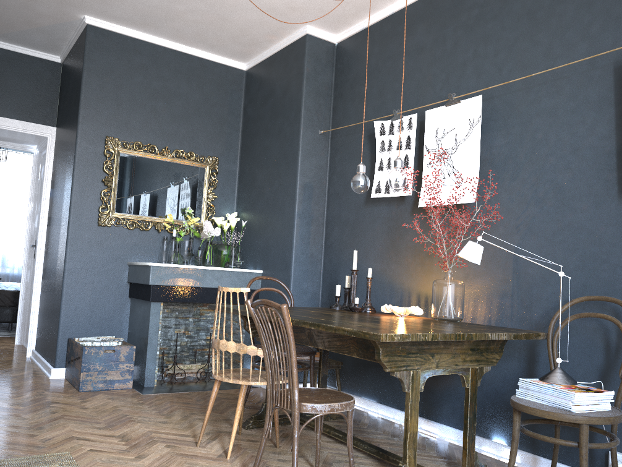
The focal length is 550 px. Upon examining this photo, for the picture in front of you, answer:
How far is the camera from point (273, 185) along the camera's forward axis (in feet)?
15.7

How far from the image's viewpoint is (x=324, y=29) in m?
4.59

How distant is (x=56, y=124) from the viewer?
5.52 metres

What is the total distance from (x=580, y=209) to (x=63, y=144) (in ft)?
14.3

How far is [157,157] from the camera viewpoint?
4920 millimetres

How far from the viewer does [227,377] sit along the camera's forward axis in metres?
2.88

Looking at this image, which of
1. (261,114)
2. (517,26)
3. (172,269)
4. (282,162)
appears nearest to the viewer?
(517,26)

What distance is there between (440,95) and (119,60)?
283 cm

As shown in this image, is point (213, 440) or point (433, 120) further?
point (433, 120)

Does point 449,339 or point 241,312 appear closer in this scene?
point 449,339

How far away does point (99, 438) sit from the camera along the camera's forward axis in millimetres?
2918

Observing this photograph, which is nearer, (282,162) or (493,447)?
(493,447)

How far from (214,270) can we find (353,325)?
2.37 m

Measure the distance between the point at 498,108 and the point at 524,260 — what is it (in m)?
0.92

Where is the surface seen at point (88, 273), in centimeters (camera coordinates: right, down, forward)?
(-186, 33, 458)

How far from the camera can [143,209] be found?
4.84m

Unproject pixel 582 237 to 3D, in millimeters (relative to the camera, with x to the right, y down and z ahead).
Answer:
(1362, 19, 2743)

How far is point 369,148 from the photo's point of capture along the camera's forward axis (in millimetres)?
4223

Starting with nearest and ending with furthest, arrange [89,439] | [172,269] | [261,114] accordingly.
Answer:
[89,439] → [172,269] → [261,114]

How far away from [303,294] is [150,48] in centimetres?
261

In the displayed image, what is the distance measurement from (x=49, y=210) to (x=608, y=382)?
4931 millimetres

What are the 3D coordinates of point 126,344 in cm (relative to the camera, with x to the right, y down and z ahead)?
(-143, 86, 423)

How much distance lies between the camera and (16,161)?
30.8 ft
